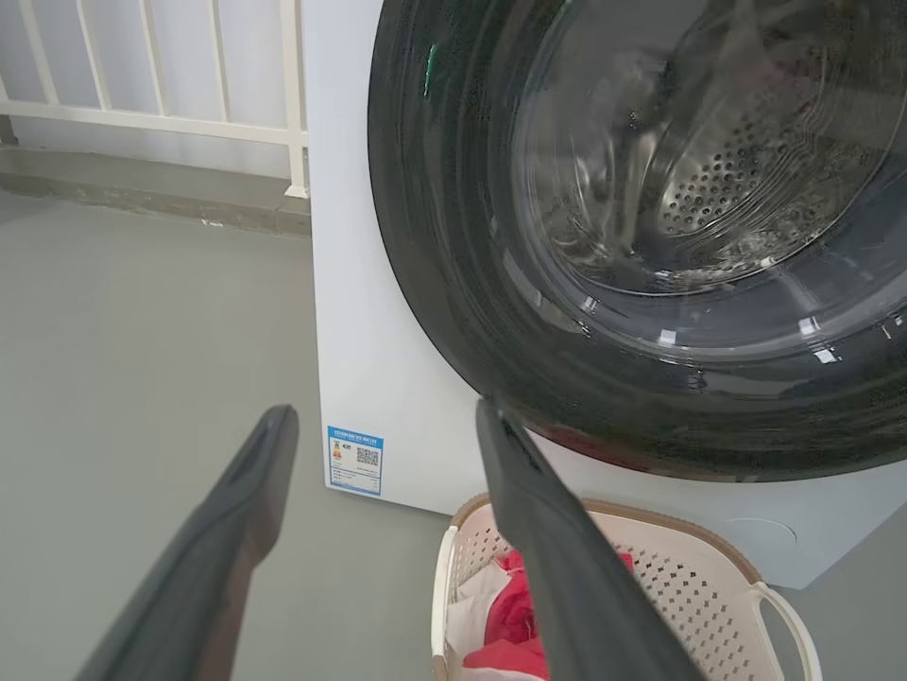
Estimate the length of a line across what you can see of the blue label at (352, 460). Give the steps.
Physical span ≈ 6.5 cm
Opposite edges: (328, 460), (382, 462)
Apparent span = √((382 − 328)² + (462 − 460)²) = 54 px
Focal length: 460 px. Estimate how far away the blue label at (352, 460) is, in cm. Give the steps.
Distance = focal length × physical span / apparent span = 460 × 6.5 / 54 = 55.4 cm
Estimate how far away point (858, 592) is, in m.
0.499
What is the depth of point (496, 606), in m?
0.401
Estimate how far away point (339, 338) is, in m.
0.429
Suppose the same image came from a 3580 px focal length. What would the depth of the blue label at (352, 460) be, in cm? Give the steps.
Distance = focal length × physical span / apparent span = 3580 × 6.5 / 54 = 430.9 cm
